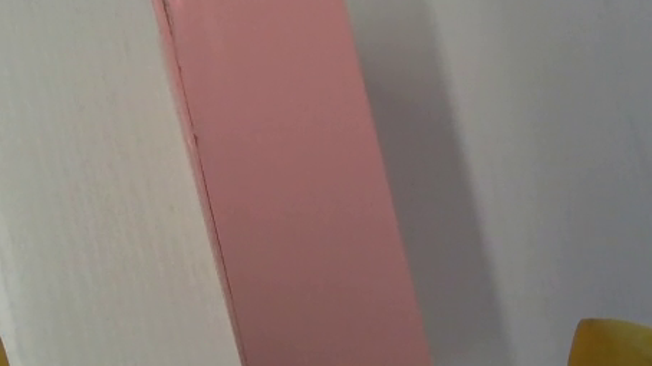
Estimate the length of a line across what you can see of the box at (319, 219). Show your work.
Physical span ≈ 3.7 cm
Opposite edges: (215, 245), (390, 202)
Apparent span = √((390 - 215)² + (245 - 202)²) = 180 px
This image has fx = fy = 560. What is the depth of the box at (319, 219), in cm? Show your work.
Distance from the camera = focal length × physical span / apparent span = 560 × 3.7 / 180 = 11.5 cm
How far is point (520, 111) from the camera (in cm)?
23.5
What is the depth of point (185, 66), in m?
0.11
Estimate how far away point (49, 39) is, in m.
0.21
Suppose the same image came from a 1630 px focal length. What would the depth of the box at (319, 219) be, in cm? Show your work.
Distance from the camera = focal length × physical span / apparent span = 1630 × 3.7 / 180 = 33.5 cm
